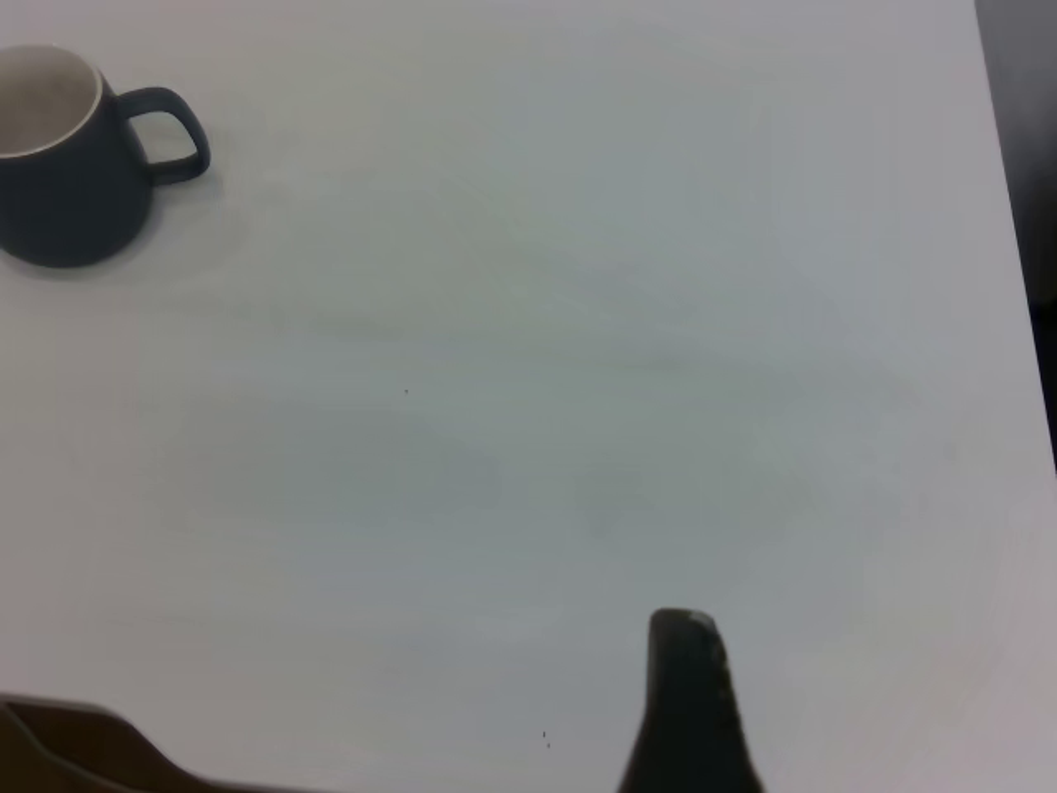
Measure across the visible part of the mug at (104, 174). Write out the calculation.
Actual size ≈ 9.7 cm
Endpoints: (104, 80), (104, 256)
Size in pixels = 256 - 80 = 176 px
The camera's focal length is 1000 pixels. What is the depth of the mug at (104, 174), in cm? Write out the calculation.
Depth = focal length × actual size / size in pixels = 1000 × 9.7 / 176 = 55.1 cm
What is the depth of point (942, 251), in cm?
58.6
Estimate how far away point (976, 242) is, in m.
0.590
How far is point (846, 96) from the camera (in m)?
0.641
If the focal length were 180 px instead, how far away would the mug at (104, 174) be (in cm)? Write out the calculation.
Depth = focal length × actual size / size in pixels = 180 × 9.7 / 176 = 9.9 cm
